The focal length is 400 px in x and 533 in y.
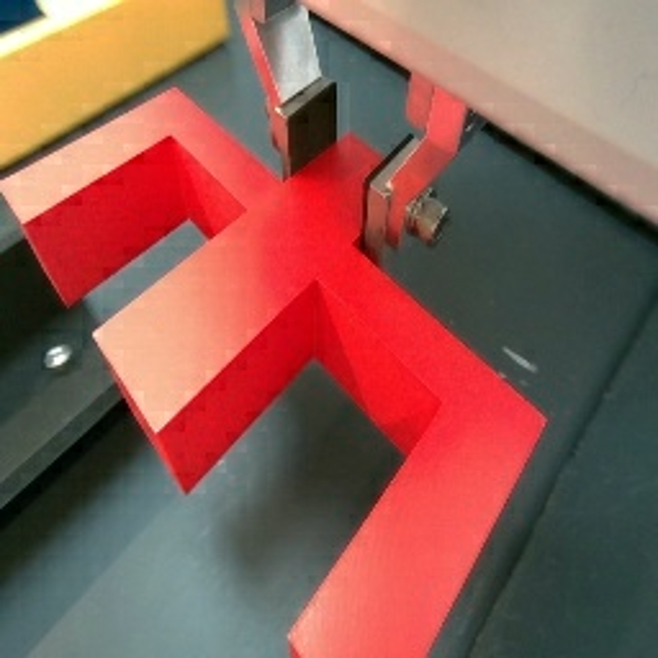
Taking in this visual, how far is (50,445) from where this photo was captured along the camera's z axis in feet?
0.508

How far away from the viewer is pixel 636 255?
9.72 inches

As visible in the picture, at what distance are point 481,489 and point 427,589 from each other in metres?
0.022

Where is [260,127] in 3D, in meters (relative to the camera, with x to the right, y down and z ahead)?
(-0.047, -0.116, 0.306)

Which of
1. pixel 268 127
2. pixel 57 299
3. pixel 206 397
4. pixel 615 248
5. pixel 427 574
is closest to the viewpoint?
pixel 427 574

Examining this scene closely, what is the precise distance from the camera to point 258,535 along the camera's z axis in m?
0.176

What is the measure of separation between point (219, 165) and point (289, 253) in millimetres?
42

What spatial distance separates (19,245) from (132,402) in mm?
132

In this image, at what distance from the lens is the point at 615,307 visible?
0.755 feet

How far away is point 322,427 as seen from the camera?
0.198 meters

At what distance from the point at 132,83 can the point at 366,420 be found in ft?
0.910

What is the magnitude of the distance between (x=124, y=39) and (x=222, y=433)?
28.7cm

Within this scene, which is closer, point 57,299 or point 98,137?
point 98,137

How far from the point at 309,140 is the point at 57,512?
166 millimetres

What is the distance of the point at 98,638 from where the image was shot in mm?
159

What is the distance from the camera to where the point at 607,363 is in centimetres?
21.4

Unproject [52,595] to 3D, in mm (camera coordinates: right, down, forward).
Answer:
(-112, 84, 166)

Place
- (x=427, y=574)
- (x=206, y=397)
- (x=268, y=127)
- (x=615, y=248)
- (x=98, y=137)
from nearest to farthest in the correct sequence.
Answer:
(x=427, y=574), (x=206, y=397), (x=98, y=137), (x=615, y=248), (x=268, y=127)

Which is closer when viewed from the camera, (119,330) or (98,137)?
(119,330)

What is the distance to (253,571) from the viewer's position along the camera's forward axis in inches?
6.67

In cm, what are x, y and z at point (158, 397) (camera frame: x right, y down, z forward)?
(-4.1, 1.3, 10.0)

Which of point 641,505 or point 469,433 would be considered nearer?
point 469,433

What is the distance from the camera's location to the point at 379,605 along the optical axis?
0.080 meters
